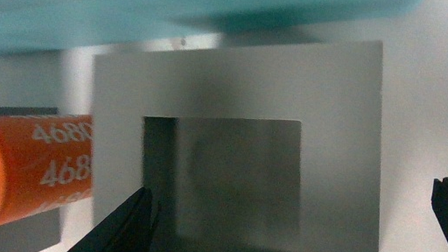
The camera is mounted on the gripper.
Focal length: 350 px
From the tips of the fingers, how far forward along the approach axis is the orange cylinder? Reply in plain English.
The axial distance from the jaws to the orange cylinder is 3.5 centimetres.
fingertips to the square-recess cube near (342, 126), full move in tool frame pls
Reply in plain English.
In the end effector's own frame, reaching the square-recess cube takes a move of 1.7 centimetres to the right, 1.9 centimetres up and 0.4 centimetres forward.
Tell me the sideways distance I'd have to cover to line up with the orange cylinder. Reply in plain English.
The left/right displacement of the orange cylinder relative to the tool tip is 9.7 centimetres to the left.
